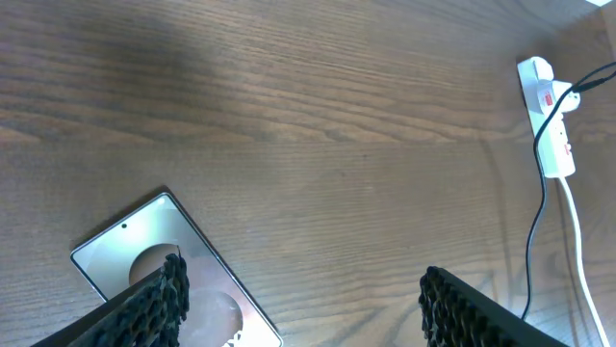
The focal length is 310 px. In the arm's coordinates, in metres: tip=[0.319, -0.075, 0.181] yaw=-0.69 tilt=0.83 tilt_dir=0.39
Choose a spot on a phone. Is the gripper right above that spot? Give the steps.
Phone: pixel (125, 252)
Spot straight below the gripper: (206, 264)
Gap right in the picture ≈ -0.058 m
Gap up in the picture ≈ 0.009 m
Picture right, in the arm's axes = (cos(yaw), sin(yaw)) = (cos(-0.69), sin(-0.69)) = (0.771, -0.637)
Picture up, in the arm's axes = (-sin(yaw), cos(yaw)) = (0.637, 0.771)
Move = gap right · picture right + gap up · picture up = -0.058 · (0.771, -0.637) + 0.009 · (0.637, 0.771) = (-0.039, 0.044) m
Target = tip + move = (0.319, -0.075) + (-0.039, 0.044) = (0.280, -0.031) m
Distance to move = √((-0.039)² + 0.044²) = 0.059 m
Lined up (within 0.02 m)? 0.059 ≥ 0.02, so no
